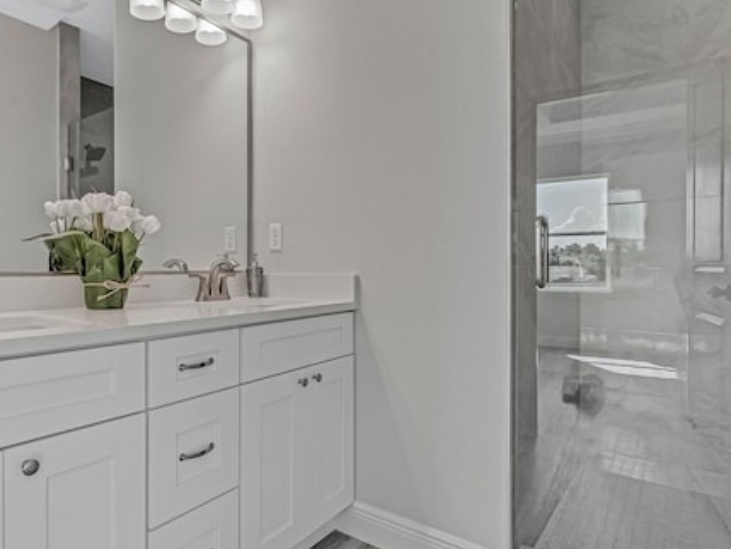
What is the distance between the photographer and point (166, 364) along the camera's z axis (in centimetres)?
114

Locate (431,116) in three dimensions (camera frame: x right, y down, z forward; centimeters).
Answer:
(22, -54, 172)

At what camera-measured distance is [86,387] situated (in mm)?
968

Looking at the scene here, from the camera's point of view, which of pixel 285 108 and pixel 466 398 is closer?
pixel 466 398

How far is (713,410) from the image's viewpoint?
1.61 metres

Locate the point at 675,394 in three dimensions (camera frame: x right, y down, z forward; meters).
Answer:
(0.95, 0.37, 1.67)

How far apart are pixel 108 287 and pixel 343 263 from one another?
2.78ft

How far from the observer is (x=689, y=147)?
5.34ft

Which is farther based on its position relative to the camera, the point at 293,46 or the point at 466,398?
the point at 293,46

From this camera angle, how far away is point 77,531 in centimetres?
96

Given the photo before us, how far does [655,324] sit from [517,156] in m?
0.70

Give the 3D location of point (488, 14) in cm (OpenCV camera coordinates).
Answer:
(38, -83, 162)

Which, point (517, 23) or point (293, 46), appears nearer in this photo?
point (517, 23)

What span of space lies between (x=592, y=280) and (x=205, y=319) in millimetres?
1294

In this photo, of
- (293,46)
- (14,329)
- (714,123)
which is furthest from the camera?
(293,46)

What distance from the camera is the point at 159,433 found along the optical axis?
1123mm

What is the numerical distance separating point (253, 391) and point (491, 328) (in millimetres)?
777

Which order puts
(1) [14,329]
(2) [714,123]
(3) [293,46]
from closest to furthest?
1. (1) [14,329]
2. (2) [714,123]
3. (3) [293,46]

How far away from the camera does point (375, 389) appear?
184 cm

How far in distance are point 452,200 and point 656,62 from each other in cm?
75

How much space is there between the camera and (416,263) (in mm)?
1754

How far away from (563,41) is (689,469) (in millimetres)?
1447

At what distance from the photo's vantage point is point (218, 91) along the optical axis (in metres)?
2.02
